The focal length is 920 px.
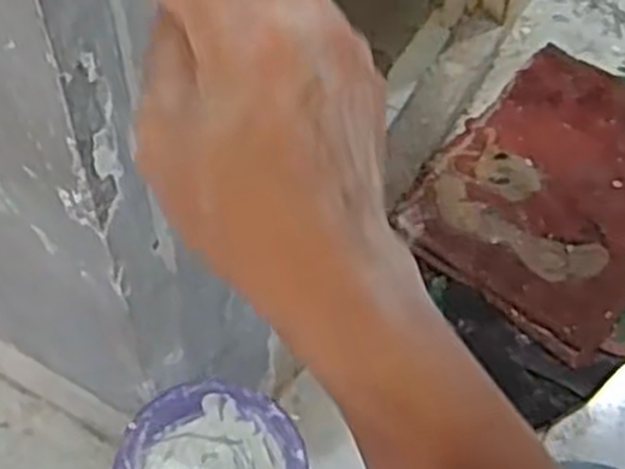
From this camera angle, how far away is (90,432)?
2.621 ft

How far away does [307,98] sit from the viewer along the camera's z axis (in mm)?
276

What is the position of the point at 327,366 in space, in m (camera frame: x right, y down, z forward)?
(0.005, 0.042, 0.295)

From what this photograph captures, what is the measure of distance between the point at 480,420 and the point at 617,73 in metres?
1.123

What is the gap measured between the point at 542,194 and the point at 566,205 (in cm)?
3.3

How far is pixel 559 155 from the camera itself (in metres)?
1.202

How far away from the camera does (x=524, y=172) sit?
3.883 ft

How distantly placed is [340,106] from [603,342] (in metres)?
0.846

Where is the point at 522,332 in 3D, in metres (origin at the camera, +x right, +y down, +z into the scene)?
(0.243, 0.113, 1.057)

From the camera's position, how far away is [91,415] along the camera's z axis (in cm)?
80.4

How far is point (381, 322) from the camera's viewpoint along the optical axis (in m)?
0.290

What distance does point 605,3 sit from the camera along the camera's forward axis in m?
1.415

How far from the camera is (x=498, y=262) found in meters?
1.097

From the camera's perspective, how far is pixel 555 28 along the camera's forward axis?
139.5cm

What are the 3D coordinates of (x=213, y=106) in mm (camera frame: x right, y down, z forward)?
(-29, -38, 272)

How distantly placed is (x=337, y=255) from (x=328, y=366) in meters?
0.038
